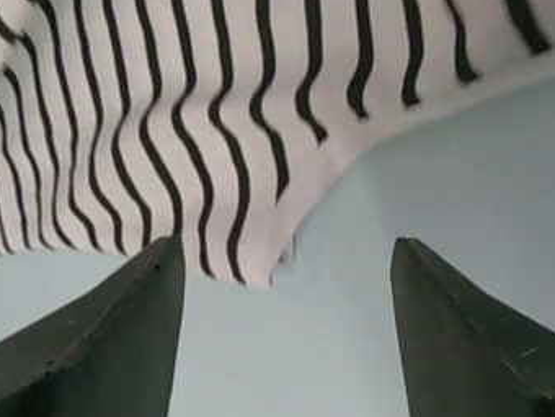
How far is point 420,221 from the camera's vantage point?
0.679 ft

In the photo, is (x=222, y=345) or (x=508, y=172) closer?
(x=508, y=172)

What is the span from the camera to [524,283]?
7.54 inches

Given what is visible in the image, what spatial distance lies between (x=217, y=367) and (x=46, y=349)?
0.663ft

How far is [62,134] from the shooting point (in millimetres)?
301

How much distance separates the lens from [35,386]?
70mm

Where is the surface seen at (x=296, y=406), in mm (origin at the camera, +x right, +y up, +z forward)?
(7, -82, 259)

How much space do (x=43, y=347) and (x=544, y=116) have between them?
0.484 ft

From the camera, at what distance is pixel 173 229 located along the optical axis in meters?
0.262

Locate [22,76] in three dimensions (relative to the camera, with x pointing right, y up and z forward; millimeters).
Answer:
(-127, 66, 311)

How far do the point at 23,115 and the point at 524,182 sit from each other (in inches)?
9.66

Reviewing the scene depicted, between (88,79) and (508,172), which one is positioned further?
(88,79)

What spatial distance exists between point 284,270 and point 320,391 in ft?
0.171

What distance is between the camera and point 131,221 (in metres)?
0.279

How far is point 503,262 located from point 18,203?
25.7 cm

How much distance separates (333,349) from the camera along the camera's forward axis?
0.242 meters

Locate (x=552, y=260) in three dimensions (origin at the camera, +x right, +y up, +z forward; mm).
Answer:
(82, -15, 186)

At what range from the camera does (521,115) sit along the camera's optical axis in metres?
0.179

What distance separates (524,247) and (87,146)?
197mm

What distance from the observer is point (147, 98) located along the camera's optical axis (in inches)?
10.21
